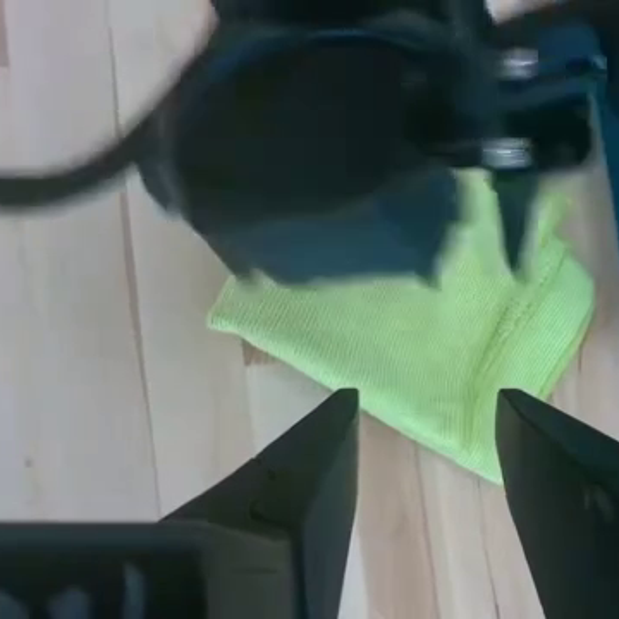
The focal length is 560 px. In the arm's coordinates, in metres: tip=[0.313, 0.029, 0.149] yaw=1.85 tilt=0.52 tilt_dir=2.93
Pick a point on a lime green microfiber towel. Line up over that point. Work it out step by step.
Lime green microfiber towel: pixel (416, 336)
Spot straight below the gripper: (309, 383)
Offset right in the image ≈ 0.055 m
Offset up in the image ≈ 0.024 m
Image right, in the arm's axes = (cos(yaw), sin(yaw)) = (cos(1.85), sin(1.85)) = (-0.276, 0.961)
Image up, in the arm's axes = (-sin(yaw), cos(yaw)) = (-0.961, -0.276)
Move = offset right × image right + offset up × image up = 0.055 × (-0.276, 0.961) + 0.024 × (-0.961, -0.276) = (-0.038, 0.046) m
Goal = tip + move = (0.313, 0.029) + (-0.038, 0.046) = (0.275, 0.075) m
Distance to move = √((-0.038)² + 0.046²) = 0.060 m
Already lined up (within 0.02 m)? 0.060 ≥ 0.02, so no
